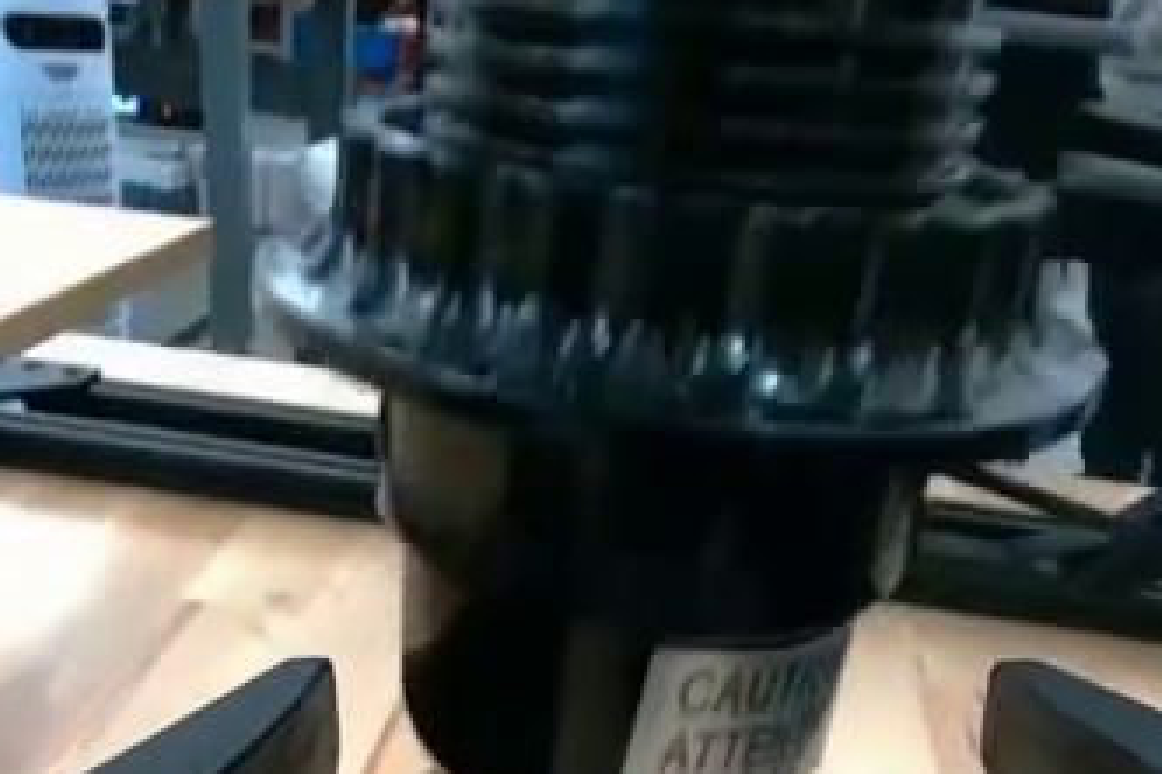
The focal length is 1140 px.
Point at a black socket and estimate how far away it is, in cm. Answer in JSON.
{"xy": [666, 467], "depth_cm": 6.0}
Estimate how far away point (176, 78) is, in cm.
236.2
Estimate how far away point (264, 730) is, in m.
0.087
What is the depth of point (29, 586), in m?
0.417
